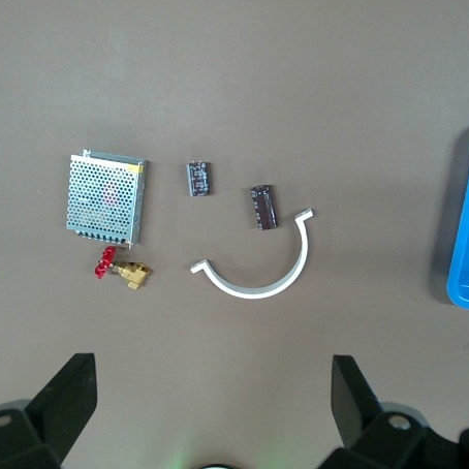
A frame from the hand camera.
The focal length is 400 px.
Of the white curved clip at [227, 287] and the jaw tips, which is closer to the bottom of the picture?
the jaw tips

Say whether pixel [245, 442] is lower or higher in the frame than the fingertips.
lower

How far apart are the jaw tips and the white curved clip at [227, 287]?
44.2 centimetres

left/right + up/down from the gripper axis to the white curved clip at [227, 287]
left by 0.7 centimetres, down by 7.0 centimetres

